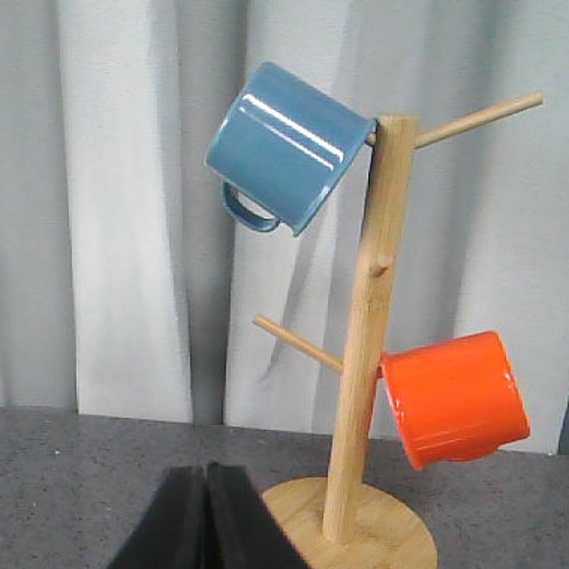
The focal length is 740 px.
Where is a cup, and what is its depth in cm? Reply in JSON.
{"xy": [288, 141], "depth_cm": 37.4}
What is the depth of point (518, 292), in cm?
55.5
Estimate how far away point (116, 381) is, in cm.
64.7
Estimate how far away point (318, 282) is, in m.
0.570
